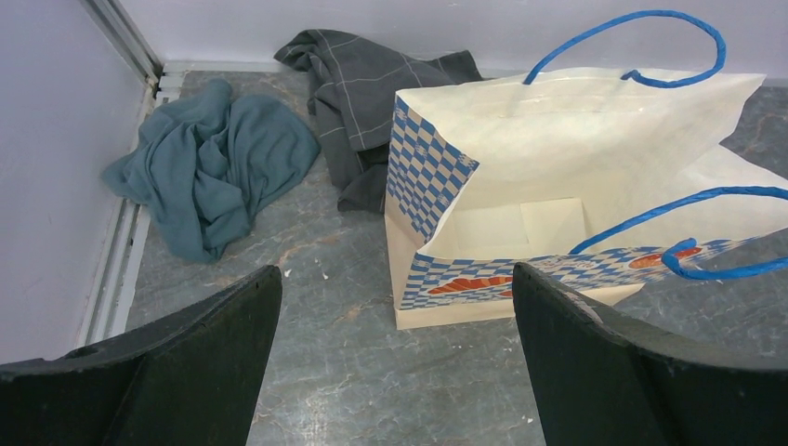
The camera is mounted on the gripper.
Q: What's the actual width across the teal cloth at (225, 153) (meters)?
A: 0.222 m
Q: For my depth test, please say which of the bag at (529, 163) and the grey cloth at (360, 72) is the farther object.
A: the grey cloth
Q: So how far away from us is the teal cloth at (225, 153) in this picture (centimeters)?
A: 49.4 cm
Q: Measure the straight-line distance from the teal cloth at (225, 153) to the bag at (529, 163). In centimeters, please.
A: 35.8 cm
